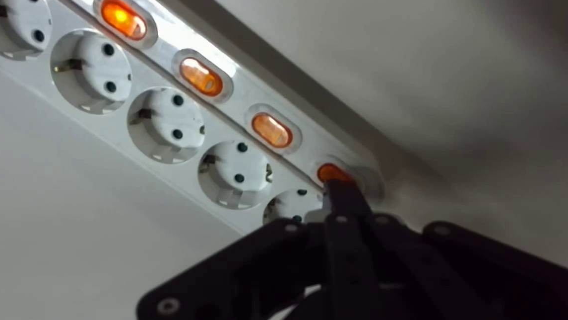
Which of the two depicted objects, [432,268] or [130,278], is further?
[130,278]

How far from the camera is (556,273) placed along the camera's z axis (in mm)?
102

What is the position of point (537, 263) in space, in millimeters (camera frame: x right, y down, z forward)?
(73, 30, 106)

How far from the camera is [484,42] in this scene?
0.630ft

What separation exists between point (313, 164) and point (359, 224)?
0.063 m

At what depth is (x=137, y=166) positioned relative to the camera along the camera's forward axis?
23.1cm

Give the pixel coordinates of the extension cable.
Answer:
(238, 99)

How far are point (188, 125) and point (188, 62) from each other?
1.53 inches

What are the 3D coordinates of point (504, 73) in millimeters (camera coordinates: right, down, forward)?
(117, -46, 197)

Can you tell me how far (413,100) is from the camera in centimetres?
20.5

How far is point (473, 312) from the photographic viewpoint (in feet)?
0.252

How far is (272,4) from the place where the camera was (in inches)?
7.49

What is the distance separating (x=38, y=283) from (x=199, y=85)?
220 millimetres

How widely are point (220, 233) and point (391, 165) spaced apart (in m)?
0.121

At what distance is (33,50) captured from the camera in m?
0.185

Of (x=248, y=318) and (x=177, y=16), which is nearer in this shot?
(x=248, y=318)

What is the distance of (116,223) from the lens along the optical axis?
0.814 feet

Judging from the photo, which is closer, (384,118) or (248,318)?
(248,318)
